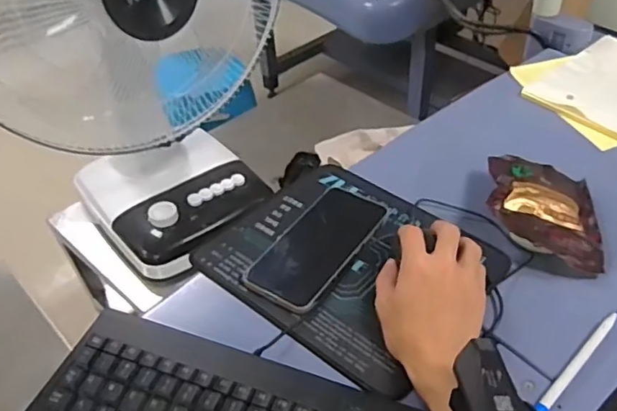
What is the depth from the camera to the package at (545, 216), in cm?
59.9
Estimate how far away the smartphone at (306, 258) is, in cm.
56.3
